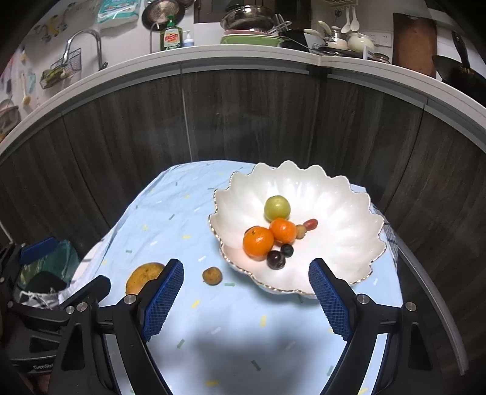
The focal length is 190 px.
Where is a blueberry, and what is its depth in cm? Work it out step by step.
Pixel: (275, 259)
Endpoints: (276, 250), (276, 269)
Apparent size = 269 - 250 = 19 px
Actual size ≈ 2.7 cm
Depth = focal length · actual size / apparent size = 190 · 2.7 / 19 = 27.0 cm
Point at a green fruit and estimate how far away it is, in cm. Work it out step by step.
Pixel: (277, 206)
Endpoints: (264, 209), (290, 206)
Apparent size = √((290 - 264)² + (209 - 206)²) = 26 px
Actual size ≈ 4.5 cm
Depth = focal length · actual size / apparent size = 190 · 4.5 / 26 = 32.9 cm
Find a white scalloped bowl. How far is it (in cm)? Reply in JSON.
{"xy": [345, 238], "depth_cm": 29.7}
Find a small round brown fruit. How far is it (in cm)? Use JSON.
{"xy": [211, 276], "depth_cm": 24.4}
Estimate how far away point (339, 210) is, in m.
0.334
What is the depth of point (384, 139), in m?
0.344
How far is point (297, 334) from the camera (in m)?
0.195
